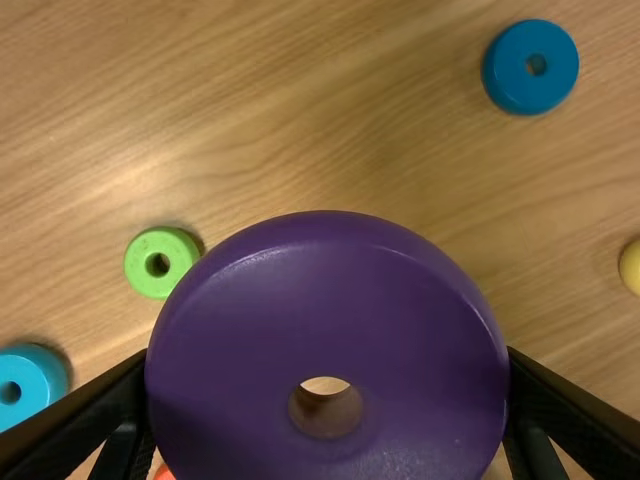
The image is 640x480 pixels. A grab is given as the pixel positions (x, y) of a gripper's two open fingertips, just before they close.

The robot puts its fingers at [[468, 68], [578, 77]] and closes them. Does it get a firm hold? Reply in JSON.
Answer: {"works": true}

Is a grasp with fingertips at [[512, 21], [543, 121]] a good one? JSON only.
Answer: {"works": true}

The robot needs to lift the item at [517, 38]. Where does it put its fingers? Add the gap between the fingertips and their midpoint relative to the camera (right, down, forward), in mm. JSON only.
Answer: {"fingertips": [[491, 24], [556, 121]], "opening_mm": 87, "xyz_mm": [151, -124, 290]}

